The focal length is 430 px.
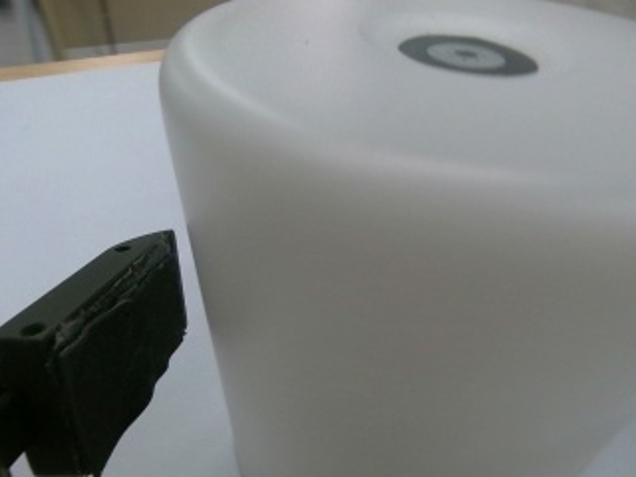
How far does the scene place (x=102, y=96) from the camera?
1.059 ft

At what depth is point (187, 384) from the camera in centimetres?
15.1

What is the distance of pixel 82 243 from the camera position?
0.664ft

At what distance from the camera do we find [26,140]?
0.27 m

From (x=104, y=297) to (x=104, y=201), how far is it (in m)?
0.17

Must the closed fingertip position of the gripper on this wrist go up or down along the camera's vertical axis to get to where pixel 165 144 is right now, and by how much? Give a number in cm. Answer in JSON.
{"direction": "up", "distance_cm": 6.0}

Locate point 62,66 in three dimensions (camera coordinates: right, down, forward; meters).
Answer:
(-0.233, -0.158, 0.412)

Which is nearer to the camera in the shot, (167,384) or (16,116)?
(167,384)

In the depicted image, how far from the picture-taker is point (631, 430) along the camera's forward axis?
0.14 m

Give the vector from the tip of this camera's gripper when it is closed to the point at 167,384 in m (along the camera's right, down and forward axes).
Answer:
(-0.070, 0.048, 0.041)

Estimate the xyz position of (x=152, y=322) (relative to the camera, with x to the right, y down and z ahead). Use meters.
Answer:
(-0.029, 0.015, 0.079)

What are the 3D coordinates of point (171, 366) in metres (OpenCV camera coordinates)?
(-0.051, 0.045, 0.157)

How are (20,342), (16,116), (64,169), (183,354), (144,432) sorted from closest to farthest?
(20,342)
(144,432)
(183,354)
(64,169)
(16,116)

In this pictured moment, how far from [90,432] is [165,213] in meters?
0.16

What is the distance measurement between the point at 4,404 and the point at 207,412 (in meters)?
0.09

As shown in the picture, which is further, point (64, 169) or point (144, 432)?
point (64, 169)

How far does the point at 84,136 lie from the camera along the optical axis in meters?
0.28

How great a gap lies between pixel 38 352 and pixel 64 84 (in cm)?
34.2

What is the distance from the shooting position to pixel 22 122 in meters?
0.29

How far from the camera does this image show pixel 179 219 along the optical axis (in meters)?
0.22

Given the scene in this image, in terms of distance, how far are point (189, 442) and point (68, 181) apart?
16.7 cm

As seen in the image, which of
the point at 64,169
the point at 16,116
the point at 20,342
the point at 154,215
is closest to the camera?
the point at 20,342

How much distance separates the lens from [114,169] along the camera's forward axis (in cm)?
24.9

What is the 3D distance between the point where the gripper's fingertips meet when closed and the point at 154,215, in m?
0.15

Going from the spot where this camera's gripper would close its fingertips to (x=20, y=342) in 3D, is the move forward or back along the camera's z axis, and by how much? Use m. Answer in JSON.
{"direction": "back", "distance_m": 0.049}

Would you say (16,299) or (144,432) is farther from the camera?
(16,299)
